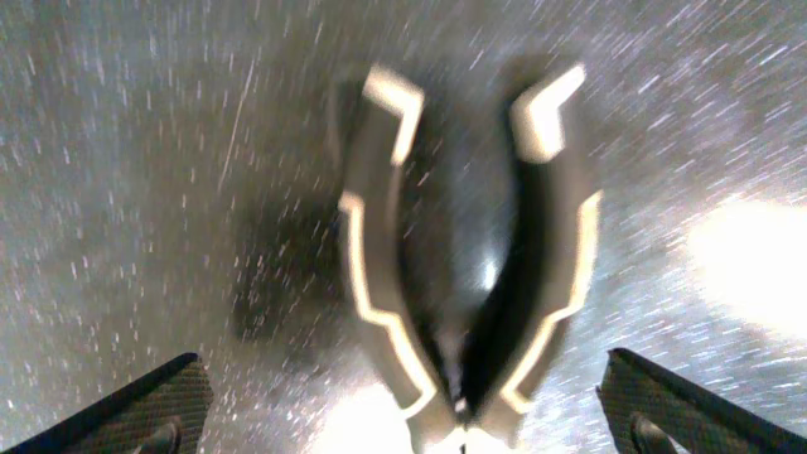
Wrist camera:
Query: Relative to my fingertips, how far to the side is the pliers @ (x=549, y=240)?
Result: 3.4 centimeters to the right
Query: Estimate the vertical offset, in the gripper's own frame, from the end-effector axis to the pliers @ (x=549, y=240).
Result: 3.1 centimeters up
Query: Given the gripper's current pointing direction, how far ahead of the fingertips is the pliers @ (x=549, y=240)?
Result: 1.4 centimeters
